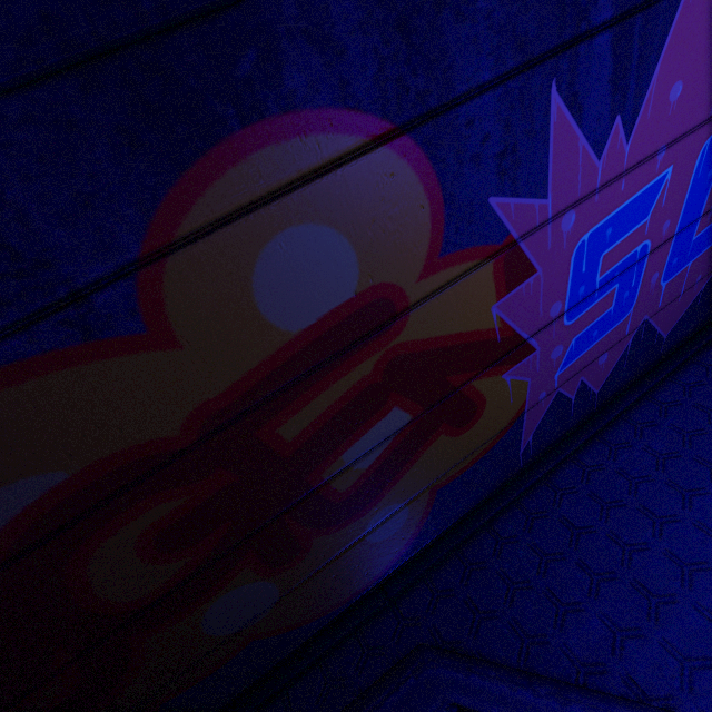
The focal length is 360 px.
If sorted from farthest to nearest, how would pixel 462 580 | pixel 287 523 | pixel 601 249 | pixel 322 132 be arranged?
pixel 462 580, pixel 601 249, pixel 287 523, pixel 322 132

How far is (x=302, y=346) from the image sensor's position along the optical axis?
73.8 inches

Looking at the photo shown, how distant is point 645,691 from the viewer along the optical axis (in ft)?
8.39

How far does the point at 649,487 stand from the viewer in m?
3.47

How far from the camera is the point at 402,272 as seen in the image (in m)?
1.96

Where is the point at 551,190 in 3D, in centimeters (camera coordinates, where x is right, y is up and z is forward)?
(121, 102, 220)

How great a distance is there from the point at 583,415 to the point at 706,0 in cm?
337

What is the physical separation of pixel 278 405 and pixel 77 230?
116 centimetres

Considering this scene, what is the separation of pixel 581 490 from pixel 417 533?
1.77 meters

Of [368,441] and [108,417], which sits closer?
[108,417]

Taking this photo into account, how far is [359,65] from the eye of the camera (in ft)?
4.63

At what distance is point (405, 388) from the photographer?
2.40 m

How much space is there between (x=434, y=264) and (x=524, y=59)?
3.38 feet

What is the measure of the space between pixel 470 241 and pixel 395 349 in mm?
767

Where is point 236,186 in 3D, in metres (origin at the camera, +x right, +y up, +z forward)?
(-0.47, 0.67, 1.40)

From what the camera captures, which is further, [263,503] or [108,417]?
[263,503]

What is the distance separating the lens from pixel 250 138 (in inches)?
53.3

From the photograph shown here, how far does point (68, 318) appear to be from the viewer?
1.34 m

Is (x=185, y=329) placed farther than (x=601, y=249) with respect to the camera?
No

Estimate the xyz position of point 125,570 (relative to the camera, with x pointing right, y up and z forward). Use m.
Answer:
(-1.29, -1.20, 2.00)

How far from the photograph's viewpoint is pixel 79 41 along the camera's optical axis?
3.12 feet

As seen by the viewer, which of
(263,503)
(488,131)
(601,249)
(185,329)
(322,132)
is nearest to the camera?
(322,132)

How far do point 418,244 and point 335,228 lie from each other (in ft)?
1.66
